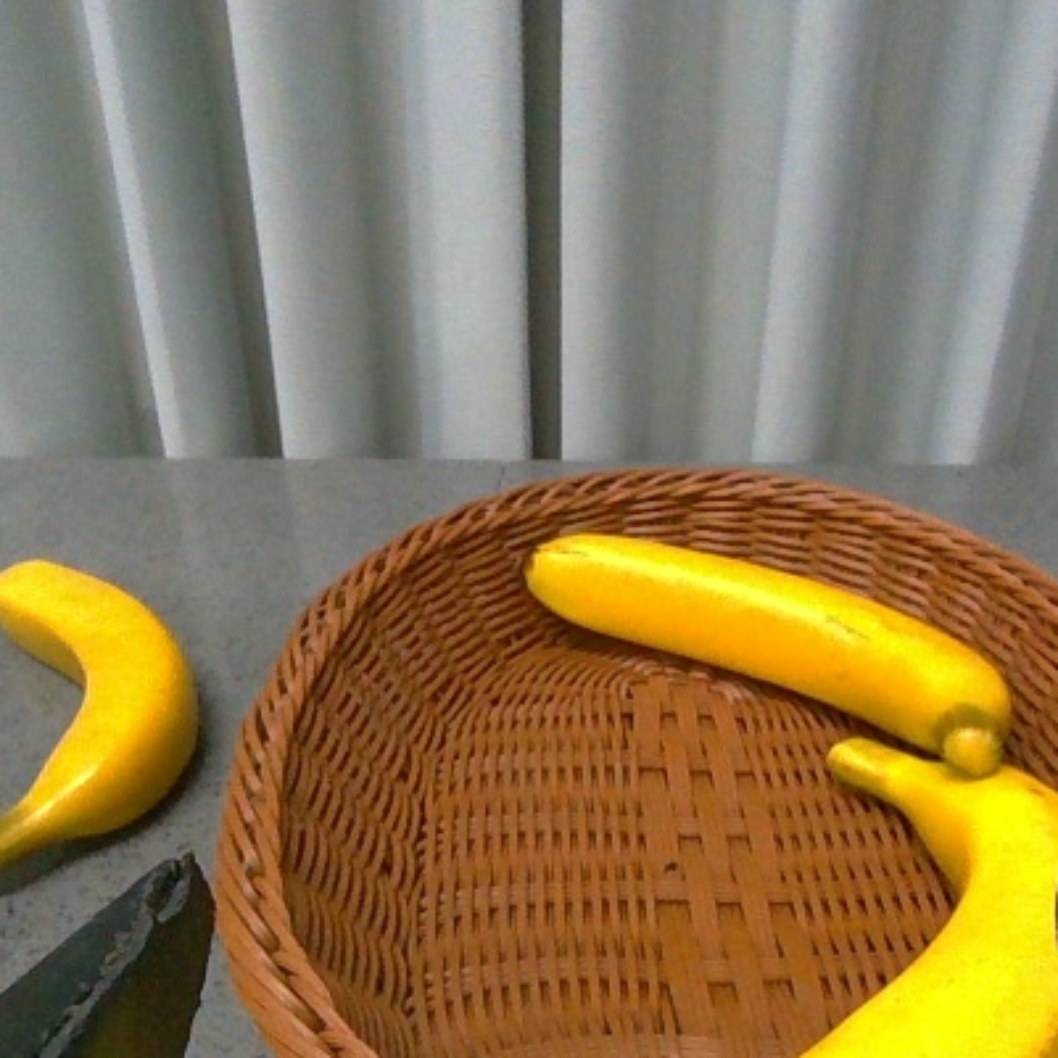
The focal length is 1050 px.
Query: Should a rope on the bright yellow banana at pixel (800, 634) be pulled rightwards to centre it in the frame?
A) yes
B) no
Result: B
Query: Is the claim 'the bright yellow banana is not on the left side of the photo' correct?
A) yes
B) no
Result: A
